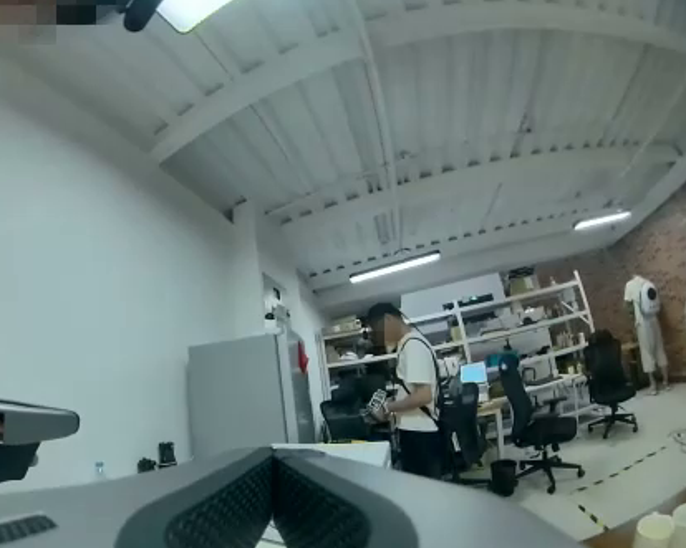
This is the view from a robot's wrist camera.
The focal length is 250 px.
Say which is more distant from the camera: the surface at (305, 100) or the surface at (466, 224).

The surface at (466, 224).

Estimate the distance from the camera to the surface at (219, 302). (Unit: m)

1.66 m.

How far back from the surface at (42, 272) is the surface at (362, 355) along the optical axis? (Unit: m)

3.26 m.

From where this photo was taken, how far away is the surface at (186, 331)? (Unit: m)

1.23 m.

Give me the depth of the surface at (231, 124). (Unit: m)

1.56 m.

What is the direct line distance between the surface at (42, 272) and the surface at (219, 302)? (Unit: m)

1.19 m.

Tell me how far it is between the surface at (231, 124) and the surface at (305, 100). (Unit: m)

0.53 m.

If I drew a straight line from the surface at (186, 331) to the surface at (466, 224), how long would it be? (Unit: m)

3.73 m.

